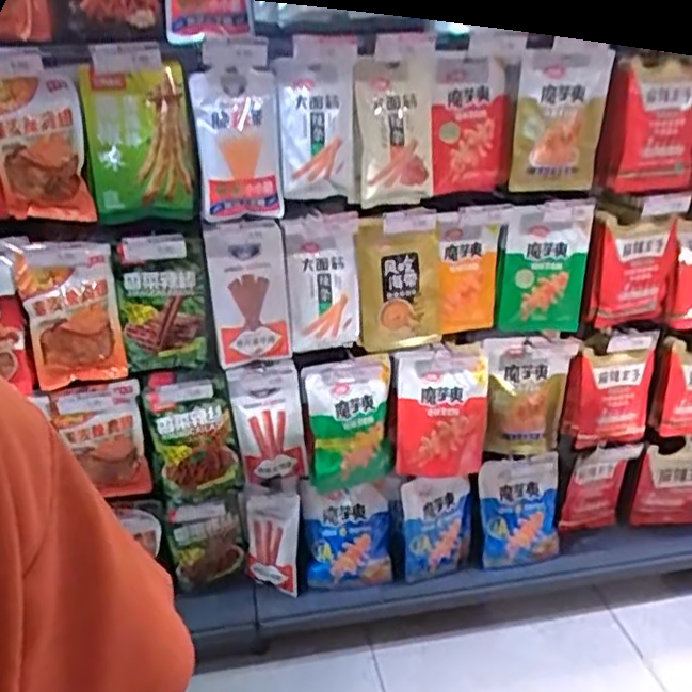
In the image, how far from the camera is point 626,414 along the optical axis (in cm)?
158.7

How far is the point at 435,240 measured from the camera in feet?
4.552

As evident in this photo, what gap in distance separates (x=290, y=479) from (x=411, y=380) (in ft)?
1.122

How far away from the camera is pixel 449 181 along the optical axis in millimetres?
1421

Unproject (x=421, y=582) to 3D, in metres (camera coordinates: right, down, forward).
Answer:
(0.176, 0.552, 1.661)

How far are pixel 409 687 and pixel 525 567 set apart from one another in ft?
1.256

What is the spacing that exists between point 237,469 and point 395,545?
0.427 meters

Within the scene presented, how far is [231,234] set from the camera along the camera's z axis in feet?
4.231

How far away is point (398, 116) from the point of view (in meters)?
1.280

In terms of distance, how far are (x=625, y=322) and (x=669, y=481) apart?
48.3 cm

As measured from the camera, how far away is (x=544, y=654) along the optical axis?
1.564 meters

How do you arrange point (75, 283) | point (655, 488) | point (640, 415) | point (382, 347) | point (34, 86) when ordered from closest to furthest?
point (34, 86), point (75, 283), point (382, 347), point (640, 415), point (655, 488)

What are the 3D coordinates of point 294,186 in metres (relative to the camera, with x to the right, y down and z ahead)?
(-0.094, -0.293, 1.293)

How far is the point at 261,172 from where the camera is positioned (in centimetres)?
129.4

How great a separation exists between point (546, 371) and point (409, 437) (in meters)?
0.339

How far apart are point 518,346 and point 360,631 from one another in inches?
29.19

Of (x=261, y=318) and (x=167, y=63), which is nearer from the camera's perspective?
(x=167, y=63)

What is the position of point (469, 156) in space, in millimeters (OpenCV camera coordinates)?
(242, -372, 1387)

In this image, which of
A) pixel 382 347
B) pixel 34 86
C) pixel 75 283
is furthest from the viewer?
pixel 382 347

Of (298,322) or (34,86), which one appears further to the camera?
(298,322)

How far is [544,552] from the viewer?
1.698 meters

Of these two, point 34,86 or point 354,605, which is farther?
point 354,605

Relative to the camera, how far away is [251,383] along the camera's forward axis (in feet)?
4.654
